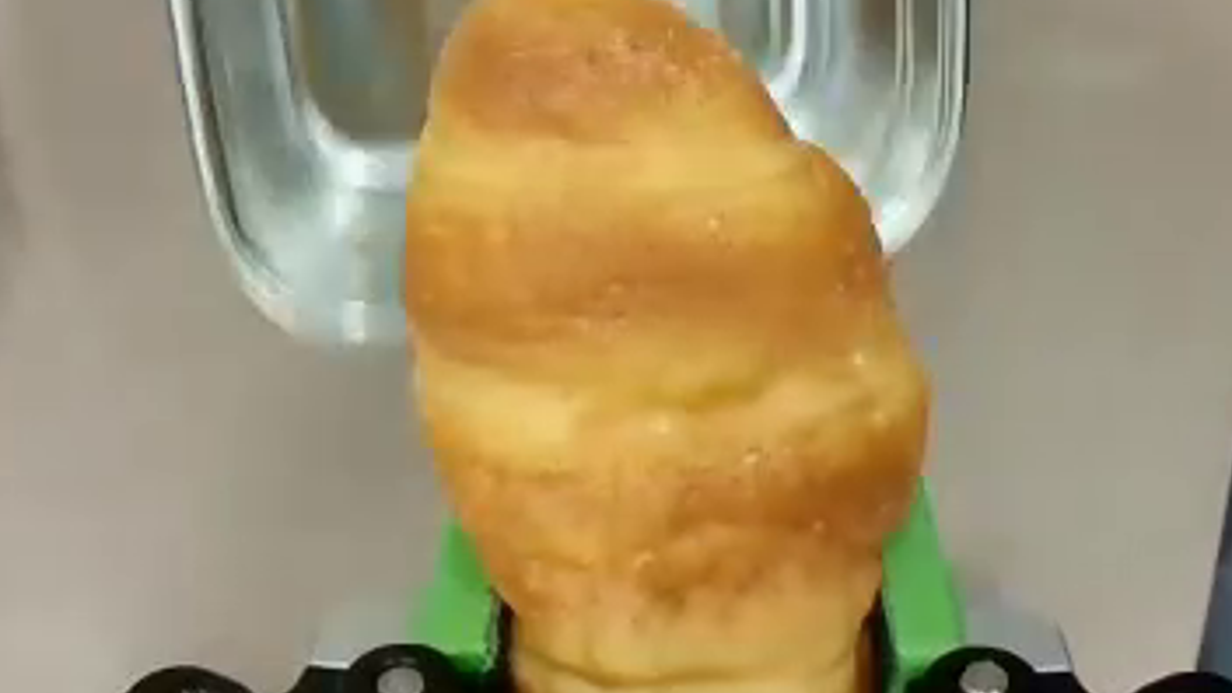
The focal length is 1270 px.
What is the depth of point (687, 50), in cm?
11.3
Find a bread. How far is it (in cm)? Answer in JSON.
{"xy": [666, 369], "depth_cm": 10.4}
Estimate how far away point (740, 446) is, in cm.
10.3
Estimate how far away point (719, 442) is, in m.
0.103
